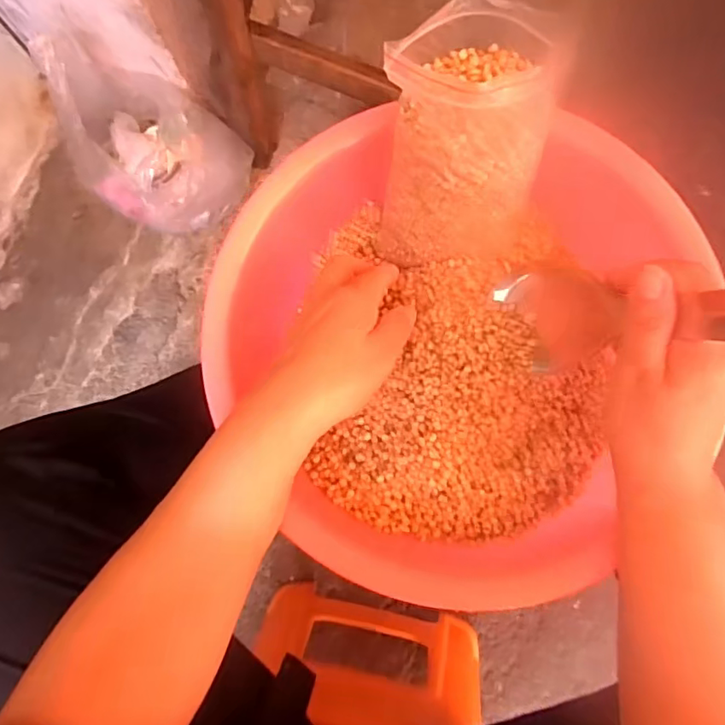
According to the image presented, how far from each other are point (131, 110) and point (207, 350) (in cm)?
69.2

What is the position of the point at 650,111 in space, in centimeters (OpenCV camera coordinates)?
(49.7, -43.2, 94.3)

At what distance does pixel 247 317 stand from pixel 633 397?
0.787 feet

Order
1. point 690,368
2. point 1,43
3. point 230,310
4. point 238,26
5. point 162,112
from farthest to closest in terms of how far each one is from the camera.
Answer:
1. point 1,43
2. point 162,112
3. point 238,26
4. point 230,310
5. point 690,368

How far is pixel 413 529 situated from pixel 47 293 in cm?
77.8

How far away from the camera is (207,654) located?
0.990ft

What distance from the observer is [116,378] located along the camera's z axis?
0.86m

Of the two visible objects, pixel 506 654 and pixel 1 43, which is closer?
pixel 506 654

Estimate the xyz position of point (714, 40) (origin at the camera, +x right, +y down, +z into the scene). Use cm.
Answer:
(55.5, -50.7, 86.2)

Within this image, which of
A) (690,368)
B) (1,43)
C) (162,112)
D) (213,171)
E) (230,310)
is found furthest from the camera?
(1,43)

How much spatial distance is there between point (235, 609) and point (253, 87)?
0.74 m

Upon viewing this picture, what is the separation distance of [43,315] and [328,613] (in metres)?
0.64

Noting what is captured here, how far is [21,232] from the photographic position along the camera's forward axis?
0.89m

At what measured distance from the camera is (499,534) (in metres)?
0.37

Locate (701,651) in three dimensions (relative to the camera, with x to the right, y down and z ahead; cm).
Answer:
(16.6, 14.2, 27.0)

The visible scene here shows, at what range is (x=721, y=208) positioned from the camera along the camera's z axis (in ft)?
2.90

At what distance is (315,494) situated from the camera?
0.38 metres

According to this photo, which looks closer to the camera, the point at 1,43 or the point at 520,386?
the point at 520,386

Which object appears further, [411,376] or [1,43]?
[1,43]

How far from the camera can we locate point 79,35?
743 millimetres

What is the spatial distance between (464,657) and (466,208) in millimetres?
624

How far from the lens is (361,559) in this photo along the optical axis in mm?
340

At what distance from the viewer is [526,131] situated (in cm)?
31.2
